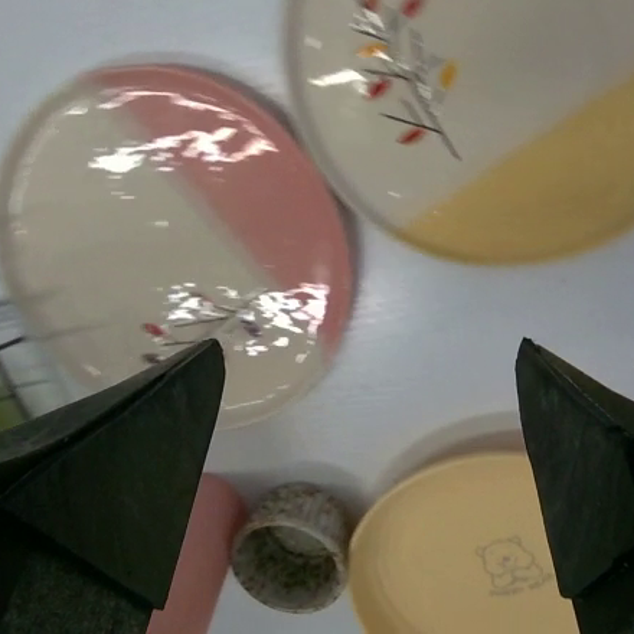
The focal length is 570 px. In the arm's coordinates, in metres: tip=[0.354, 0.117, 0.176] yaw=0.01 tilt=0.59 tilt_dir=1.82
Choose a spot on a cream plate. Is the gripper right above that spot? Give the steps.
Cream plate: at (506, 100)
Where the gripper would land: (427, 231)
Offset right in the image ≈ 0.037 m
Offset up in the image ≈ 0.066 m
Image right, in the arm's axes = (cos(yaw), sin(yaw)) = (cos(0.01), sin(0.01)) = (1.000, 0.010)
Image up, in the arm's axes = (-sin(yaw), cos(yaw)) = (-0.010, 1.000)
Move = offset right × image right + offset up × image up = 0.037 × (1.000, 0.010) + 0.066 × (-0.010, 1.000) = (0.036, 0.066) m
Target = tip + move = (0.354, 0.117) + (0.036, 0.066) = (0.390, 0.183) m
Distance to move = √(0.036² + 0.066²) = 0.075 m
Lined up (within 0.02 m)? 0.075 ≥ 0.02, so no
